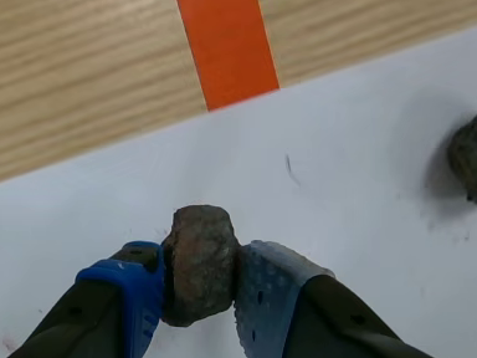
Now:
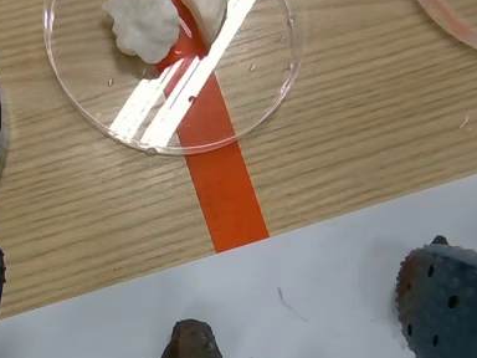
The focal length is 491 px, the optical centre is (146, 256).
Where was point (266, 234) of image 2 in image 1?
[276, 85]
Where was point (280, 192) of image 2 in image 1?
[298, 23]
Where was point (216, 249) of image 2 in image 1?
[209, 106]
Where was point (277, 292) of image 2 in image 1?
[286, 163]
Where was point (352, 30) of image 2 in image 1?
out of view
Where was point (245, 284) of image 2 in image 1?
[246, 152]
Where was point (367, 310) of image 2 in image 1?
[396, 183]
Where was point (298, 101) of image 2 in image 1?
out of view
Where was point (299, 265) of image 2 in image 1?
[317, 126]
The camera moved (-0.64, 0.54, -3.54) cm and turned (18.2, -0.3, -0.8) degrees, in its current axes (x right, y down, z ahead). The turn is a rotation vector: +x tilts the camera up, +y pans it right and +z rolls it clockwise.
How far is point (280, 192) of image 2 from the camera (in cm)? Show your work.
Same point in image 1: (298, 23)
Lens distortion: small
Without the rotation = (298, 23) rotated by (-18.2, 0.3, 0.8) degrees = (289, 196)
Shift in x = 289 - 280 = 9 px, too small to triangulate
Depth by eye ≈ 17.4 cm
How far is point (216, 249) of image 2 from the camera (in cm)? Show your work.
Same point in image 1: (209, 106)
Lens distortion: small
Without the rotation = (209, 106) rotated by (-18.2, 0.3, 0.8) degrees = (210, 267)
Shift in y = 267 - 249 = 18 px
Pixels from centre = 267 - 256 = 11 px
Depth = (focal length · move down - pixels from centre · move ahead) / shift = (491 · 0.54 - 11 · (-3.54)) / 18 = (265.14 - (-38.94)) / 18 = 304.08 / 18 = 16.9 cm
